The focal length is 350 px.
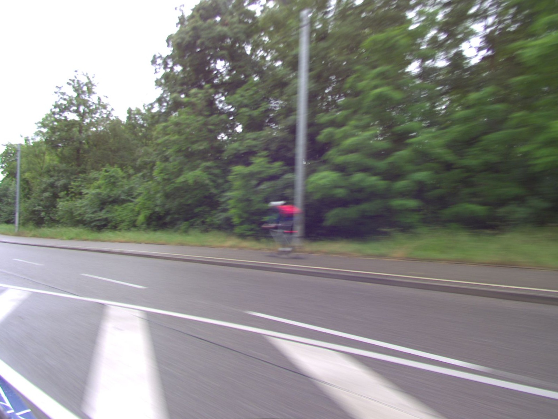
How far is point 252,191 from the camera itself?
50.5 ft

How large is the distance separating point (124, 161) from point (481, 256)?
3195 cm

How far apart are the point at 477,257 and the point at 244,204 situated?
365 inches

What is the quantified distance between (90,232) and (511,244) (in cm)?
2533

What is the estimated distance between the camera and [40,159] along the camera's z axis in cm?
4344

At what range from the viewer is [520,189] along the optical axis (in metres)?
10.8

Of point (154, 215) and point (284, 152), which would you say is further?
point (154, 215)

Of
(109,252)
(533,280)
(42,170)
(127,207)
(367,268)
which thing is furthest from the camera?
(42,170)

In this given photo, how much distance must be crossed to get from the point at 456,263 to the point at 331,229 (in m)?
5.31

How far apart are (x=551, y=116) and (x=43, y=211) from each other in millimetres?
39095

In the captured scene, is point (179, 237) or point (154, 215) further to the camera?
point (154, 215)

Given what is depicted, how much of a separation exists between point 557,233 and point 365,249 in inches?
195

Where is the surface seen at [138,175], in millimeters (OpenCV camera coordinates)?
(-13441, -3192, 33010)

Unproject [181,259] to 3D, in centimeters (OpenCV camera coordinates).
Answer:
(-320, 159, 1129)

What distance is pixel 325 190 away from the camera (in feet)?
39.4

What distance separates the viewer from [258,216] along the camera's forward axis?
15.2 meters

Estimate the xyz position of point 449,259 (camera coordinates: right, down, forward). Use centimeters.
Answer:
(440, 125, 912)

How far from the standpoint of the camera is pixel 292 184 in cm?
1440

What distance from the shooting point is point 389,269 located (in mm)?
8507

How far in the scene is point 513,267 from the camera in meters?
8.18

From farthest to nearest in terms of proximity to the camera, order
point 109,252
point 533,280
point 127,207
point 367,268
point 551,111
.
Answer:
1. point 127,207
2. point 109,252
3. point 551,111
4. point 367,268
5. point 533,280

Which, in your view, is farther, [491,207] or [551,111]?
[491,207]

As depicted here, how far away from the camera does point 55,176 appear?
3593cm
